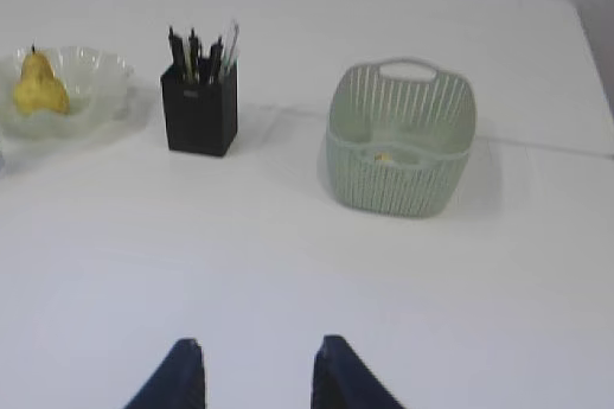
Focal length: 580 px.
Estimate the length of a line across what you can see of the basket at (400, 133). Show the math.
Real size ≈ 15.6 cm
Edges: (328, 122), (468, 150)
Size in pixels = √((468 - 328)² + (150 - 122)²) = 143 px
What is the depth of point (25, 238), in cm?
61.0
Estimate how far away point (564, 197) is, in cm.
66.3
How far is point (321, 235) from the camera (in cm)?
61.3
